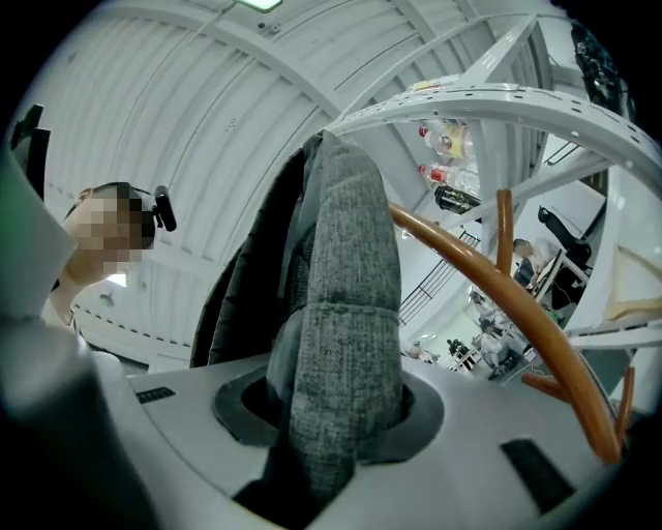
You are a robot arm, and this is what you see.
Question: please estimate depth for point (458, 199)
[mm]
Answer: 382mm

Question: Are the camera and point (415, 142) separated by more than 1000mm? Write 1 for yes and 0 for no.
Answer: 0

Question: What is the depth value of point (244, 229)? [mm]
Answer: 1330mm

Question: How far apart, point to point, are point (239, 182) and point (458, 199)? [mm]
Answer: 1449mm

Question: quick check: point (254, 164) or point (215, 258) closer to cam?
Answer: Point (254, 164)

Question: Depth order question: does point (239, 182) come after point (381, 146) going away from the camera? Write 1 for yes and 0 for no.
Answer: 1

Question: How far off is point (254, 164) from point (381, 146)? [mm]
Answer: 1081mm

